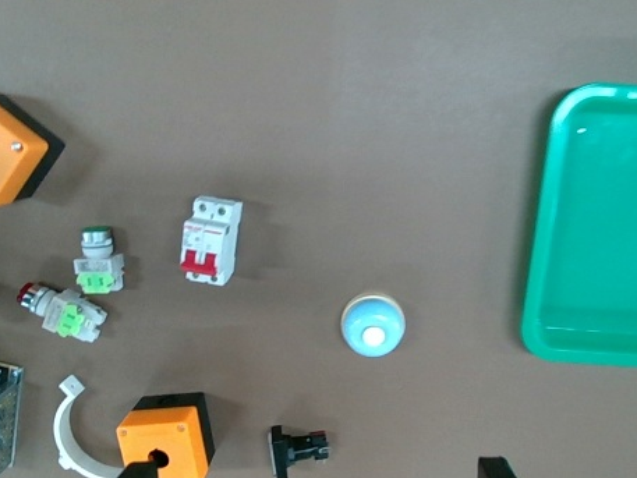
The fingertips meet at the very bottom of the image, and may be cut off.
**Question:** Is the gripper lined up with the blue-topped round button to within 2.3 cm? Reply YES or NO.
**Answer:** NO

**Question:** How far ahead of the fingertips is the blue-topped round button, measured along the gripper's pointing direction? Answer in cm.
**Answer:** ~35.7 cm

